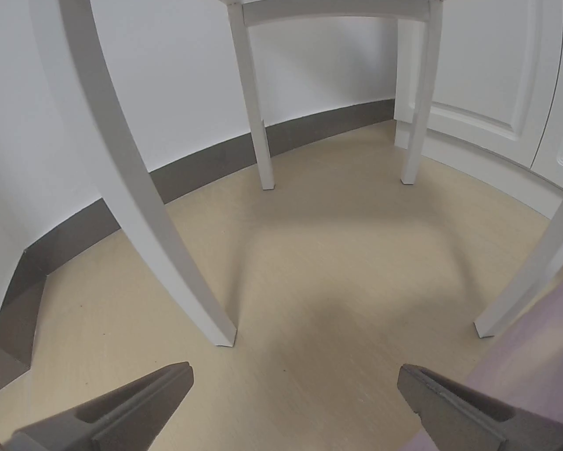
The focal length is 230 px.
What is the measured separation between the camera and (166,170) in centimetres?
53.0

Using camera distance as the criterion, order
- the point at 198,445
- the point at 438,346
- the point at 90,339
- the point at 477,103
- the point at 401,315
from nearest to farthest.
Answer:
the point at 198,445, the point at 438,346, the point at 401,315, the point at 90,339, the point at 477,103

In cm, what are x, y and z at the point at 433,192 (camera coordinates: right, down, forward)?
(32.8, -8.0, 43.8)

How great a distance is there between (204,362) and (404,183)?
508mm

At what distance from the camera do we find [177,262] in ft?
0.54

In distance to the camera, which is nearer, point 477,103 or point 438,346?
point 438,346

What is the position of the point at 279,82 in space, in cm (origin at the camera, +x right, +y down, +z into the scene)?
(-1.0, -39.6, 58.7)

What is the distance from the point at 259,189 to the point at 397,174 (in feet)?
1.09

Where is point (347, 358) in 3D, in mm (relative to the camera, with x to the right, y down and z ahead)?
(71, 143, 214)

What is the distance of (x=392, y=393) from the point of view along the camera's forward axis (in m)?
0.17

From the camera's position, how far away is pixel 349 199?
0.45 m

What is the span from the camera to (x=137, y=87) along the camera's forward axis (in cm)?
41.6

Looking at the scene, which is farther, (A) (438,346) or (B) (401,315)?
(B) (401,315)

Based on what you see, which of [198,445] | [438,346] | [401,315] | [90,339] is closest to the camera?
[198,445]

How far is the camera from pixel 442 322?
0.22 m

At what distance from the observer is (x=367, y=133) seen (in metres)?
0.76

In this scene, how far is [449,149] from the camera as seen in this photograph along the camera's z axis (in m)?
0.51

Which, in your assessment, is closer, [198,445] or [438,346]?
[198,445]

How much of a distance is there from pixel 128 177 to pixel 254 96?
1.163 feet

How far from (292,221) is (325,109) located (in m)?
0.48

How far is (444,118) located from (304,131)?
40.0 centimetres

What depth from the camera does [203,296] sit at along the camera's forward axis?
0.647 ft

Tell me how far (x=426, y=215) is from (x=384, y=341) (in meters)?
0.27
